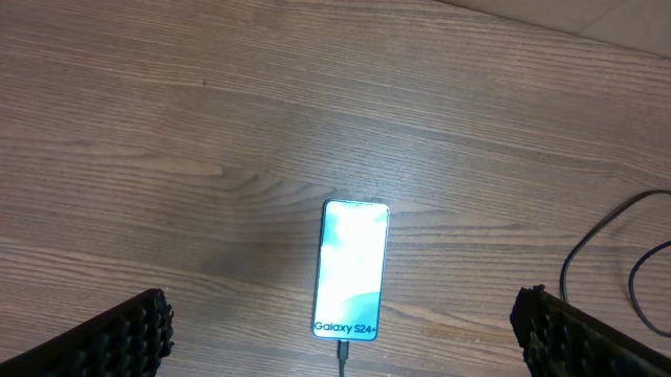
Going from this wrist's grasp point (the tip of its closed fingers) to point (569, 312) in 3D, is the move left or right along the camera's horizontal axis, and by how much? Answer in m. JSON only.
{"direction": "right", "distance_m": 0.055}

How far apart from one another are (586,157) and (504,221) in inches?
5.51

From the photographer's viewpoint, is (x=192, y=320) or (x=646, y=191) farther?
(x=646, y=191)

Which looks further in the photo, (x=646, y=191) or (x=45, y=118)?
(x=646, y=191)

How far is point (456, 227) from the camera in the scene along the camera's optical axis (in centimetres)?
41.3

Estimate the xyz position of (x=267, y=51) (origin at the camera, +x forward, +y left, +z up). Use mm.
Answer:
(400, 82, 162)

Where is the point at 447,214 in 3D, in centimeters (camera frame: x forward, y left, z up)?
(41.3, -13.3, -3.0)

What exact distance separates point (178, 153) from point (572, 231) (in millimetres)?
490

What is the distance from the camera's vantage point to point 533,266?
0.421 metres

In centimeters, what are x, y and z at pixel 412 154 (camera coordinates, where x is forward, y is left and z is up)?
(41.1, -9.1, 4.2)

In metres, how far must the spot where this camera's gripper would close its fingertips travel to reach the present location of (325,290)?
0.304

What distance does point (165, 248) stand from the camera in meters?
0.379

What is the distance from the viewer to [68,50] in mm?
379

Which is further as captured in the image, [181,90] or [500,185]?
[500,185]

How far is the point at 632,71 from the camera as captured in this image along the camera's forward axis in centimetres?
44.5

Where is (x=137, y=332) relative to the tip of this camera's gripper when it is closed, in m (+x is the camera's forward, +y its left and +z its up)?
(-0.014, 0.047, -0.001)

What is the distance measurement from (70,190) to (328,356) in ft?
1.129

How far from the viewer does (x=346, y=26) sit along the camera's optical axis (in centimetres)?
41.0

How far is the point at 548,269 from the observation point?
42.3cm

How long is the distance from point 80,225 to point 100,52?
196 mm

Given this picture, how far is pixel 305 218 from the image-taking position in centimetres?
39.6

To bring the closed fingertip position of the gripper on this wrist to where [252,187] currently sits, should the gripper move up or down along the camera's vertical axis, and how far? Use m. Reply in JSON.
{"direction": "up", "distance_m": 0.035}

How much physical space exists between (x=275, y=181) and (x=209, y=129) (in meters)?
0.096

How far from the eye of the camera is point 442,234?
41.1 centimetres

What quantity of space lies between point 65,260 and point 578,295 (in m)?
0.607
